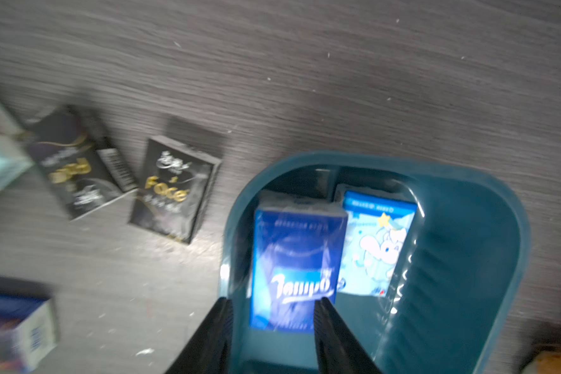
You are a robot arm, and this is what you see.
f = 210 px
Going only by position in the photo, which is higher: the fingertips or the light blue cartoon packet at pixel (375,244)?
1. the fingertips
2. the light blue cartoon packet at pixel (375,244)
2.
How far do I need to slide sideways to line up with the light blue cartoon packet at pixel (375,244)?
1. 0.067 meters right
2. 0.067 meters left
1.
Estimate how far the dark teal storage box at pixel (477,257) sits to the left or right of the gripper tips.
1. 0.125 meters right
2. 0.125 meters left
1.
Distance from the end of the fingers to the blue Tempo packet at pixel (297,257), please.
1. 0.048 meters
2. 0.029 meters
2.
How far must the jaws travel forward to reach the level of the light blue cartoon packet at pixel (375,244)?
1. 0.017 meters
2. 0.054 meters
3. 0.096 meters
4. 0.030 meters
2.
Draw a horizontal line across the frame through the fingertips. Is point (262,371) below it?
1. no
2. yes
2.
